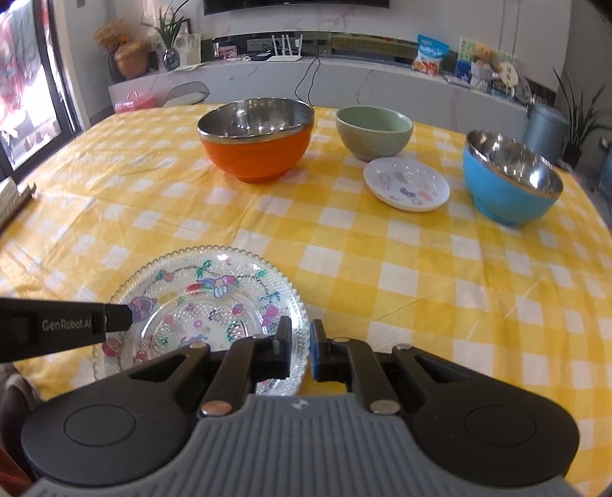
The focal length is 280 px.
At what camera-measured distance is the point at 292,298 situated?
0.185 meters

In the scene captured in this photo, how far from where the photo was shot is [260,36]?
4.915ft

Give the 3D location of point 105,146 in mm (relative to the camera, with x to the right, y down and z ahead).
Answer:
(-392, -222, 444)

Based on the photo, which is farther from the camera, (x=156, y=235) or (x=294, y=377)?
(x=156, y=235)

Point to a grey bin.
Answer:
(545, 126)

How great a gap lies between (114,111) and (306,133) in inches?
105.85

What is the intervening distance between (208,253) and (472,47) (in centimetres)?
187.4

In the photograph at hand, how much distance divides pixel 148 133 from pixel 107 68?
2.455m

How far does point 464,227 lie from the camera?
0.258 metres

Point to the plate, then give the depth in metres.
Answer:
[207,302], 0.197 metres

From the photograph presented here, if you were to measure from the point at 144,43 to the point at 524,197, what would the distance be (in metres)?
2.627

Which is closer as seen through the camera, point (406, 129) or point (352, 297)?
point (352, 297)

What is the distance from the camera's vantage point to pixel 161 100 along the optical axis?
1.757 meters

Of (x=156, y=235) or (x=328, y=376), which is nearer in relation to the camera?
(x=328, y=376)

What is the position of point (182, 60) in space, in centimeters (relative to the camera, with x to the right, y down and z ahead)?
(-89.7, -148.1, 165.2)

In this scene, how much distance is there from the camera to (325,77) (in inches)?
55.06

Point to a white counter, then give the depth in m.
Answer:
(344, 84), 1.403 m

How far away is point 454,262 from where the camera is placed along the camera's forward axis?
22.8 cm

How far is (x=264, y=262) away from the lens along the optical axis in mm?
208

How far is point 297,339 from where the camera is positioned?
0.503 ft
